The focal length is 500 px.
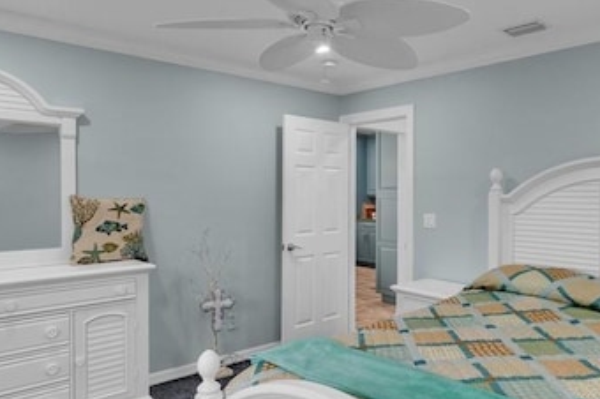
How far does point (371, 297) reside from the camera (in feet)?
20.3

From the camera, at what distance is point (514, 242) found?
3.20 meters

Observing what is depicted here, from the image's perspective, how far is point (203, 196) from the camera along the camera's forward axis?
12.6ft

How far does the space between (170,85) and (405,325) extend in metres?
2.43

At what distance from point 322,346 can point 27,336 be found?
1.74 metres

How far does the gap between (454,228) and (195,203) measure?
193cm

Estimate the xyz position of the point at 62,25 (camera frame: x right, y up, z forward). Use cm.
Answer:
(-138, 103, 325)

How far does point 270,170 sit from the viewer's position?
419 cm

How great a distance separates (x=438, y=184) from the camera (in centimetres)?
376

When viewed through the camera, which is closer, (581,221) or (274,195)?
(581,221)

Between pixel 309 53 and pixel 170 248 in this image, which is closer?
pixel 309 53

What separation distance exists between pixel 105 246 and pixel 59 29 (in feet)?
4.36

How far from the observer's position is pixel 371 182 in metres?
8.41

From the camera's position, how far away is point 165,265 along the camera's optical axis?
145 inches

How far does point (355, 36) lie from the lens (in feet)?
6.49

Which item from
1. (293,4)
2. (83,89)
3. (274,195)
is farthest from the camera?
(274,195)

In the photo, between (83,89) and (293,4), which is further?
(83,89)

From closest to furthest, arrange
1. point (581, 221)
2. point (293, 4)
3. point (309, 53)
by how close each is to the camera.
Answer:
point (293, 4)
point (309, 53)
point (581, 221)

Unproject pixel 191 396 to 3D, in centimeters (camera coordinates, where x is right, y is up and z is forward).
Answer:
(-68, -130, 343)

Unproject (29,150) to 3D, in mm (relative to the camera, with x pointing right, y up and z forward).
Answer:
(-1556, 283, 3230)

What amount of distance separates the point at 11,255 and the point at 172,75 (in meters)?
1.52

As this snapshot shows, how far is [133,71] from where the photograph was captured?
3.57 meters

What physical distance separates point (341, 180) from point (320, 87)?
85 centimetres
